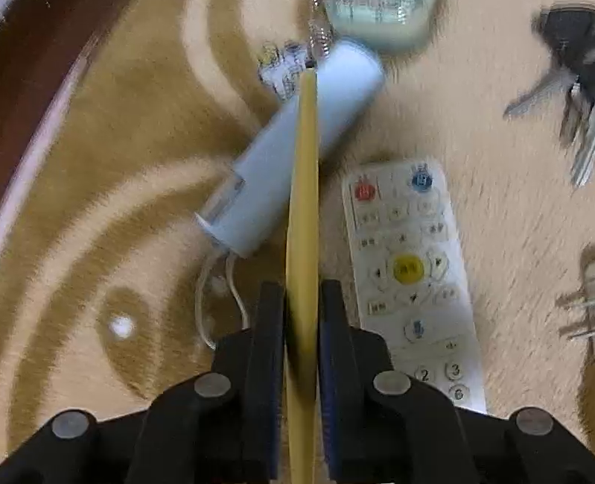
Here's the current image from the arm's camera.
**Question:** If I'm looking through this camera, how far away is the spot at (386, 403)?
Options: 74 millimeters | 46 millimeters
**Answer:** 74 millimeters

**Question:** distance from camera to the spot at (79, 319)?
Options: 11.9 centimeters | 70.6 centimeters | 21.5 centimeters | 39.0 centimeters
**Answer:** 21.5 centimeters

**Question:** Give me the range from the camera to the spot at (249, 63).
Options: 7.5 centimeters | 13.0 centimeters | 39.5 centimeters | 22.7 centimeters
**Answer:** 22.7 centimeters

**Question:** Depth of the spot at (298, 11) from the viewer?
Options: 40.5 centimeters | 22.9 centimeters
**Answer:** 22.9 centimeters

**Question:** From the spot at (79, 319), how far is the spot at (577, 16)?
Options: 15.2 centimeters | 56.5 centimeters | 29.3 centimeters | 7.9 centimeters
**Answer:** 29.3 centimeters

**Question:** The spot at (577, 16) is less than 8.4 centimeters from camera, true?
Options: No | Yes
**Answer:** No

